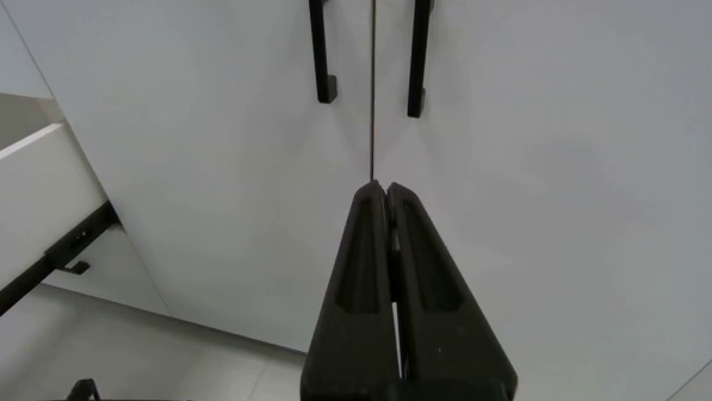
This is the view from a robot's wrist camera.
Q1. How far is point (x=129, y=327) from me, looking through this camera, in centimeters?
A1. 80.0 centimeters.

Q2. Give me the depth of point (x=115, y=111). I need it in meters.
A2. 0.451 meters.

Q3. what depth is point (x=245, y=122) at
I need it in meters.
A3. 0.408 meters.

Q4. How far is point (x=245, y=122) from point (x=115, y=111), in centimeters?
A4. 17.1 centimeters.

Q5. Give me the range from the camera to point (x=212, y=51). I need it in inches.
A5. 14.5 inches.

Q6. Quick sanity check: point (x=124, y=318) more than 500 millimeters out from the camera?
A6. Yes.

